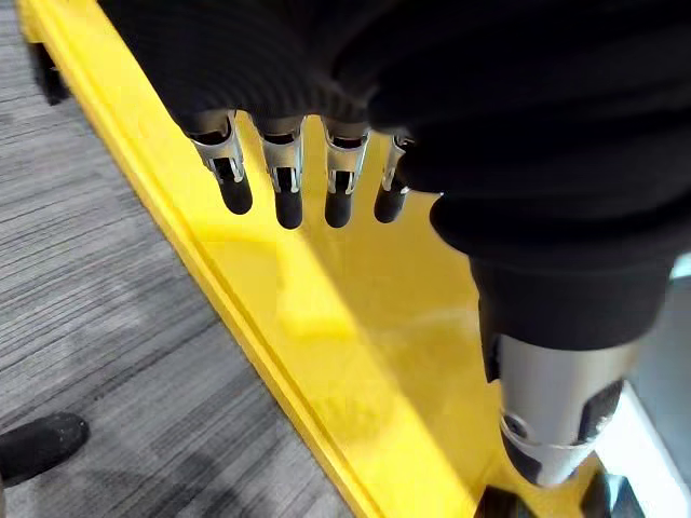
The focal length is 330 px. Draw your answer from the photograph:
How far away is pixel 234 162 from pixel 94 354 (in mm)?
493

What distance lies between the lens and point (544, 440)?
0.09 m

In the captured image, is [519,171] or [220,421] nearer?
[519,171]

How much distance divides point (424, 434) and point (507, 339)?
1.360ft

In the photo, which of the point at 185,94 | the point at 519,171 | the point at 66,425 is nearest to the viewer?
the point at 519,171

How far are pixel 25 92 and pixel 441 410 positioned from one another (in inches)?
32.26

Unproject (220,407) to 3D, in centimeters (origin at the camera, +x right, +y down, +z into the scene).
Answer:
(-21.3, 22.1, 52.8)

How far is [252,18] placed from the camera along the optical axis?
0.05 metres

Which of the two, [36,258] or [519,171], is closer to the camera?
[519,171]

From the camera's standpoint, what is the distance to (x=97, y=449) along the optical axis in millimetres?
445

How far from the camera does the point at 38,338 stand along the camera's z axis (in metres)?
0.45

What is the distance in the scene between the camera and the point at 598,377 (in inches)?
2.85

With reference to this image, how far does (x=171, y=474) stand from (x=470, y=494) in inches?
16.65

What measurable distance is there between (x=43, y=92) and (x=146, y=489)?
645 millimetres

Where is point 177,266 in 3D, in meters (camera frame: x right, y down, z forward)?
(-0.295, -0.007, 0.552)

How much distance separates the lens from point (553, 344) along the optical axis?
0.06 m

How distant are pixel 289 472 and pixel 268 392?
134mm

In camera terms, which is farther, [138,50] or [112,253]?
[112,253]

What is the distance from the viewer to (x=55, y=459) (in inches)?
16.60

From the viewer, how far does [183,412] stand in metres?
0.50

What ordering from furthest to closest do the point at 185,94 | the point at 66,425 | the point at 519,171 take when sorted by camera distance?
1. the point at 66,425
2. the point at 185,94
3. the point at 519,171

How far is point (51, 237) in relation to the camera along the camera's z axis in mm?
485

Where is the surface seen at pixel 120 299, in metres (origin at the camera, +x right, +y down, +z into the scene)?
(-0.357, 0.045, 0.504)
